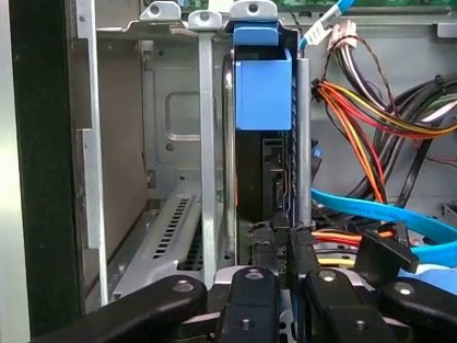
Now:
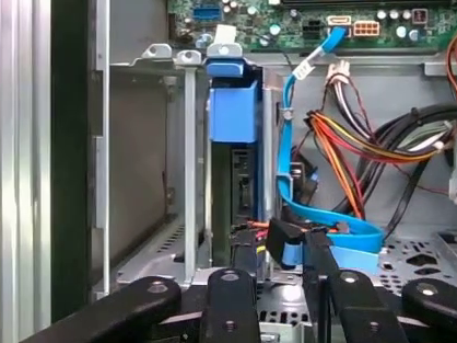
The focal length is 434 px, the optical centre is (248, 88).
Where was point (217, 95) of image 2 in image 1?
[244, 70]
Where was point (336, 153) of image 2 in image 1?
[354, 128]
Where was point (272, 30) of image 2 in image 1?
out of view
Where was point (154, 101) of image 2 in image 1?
[130, 70]
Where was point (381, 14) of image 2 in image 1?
out of view
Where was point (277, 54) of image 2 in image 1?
hidden
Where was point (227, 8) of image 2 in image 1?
out of view
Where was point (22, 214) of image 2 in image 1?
out of view
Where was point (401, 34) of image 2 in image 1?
out of view
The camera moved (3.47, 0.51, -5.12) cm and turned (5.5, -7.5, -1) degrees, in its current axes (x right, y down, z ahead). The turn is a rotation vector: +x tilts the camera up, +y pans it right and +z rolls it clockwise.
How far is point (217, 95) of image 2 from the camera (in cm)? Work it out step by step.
Same point in image 1: (244, 70)
Lens distortion: small
Corrected for the turn = (244, 70) rotated by (-5.5, 7.5, 1) degrees = (301, 112)
Disparity in x = 301 - 217 = 84 px
Pixels from centre = 301 - 248 = 53 px
Depth = (focal length * move right - pixels from centre * move ahead) / disparity = (434 * 3.47 - 53 * (-5.12)) / 84 = (1505.98 - (-271.36)) / 84 = 1777.34 / 84 = 21.2 cm
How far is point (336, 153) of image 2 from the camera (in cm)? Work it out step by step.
Same point in image 1: (354, 128)
Lens distortion: small
Corrected for the turn = (354, 128) rotated by (-5.5, 7.5, 1) degrees = (417, 176)
Disparity in x = 417 - 336 = 81 px
Pixels from centre = 417 - 248 = 169 px
Depth = (focal length * move right - pixels from centre * move ahead) / disparity = (434 * 3.47 - 169 * (-5.12)) / 81 = (1505.98 - (-865.28)) / 81 = 2371.26 / 81 = 29.3 cm
